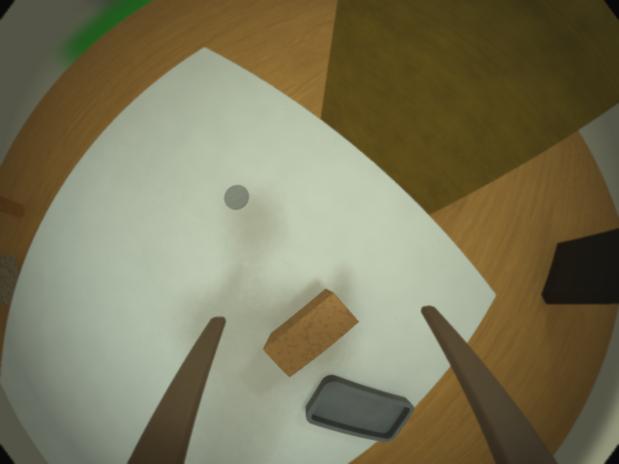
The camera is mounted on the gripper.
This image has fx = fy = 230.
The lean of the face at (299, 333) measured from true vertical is 90°.
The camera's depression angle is 79°.
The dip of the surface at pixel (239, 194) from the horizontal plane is 0°.
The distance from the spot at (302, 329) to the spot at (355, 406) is 117 mm.
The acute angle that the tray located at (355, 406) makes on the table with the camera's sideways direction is 27°.
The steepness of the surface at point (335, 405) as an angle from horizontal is 0°.
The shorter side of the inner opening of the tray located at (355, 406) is 42 mm.
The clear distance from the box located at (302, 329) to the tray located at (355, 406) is 37 mm.
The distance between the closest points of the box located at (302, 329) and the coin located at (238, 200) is 106 mm.
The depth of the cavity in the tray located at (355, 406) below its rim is 11 mm.
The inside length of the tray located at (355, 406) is 91 mm.
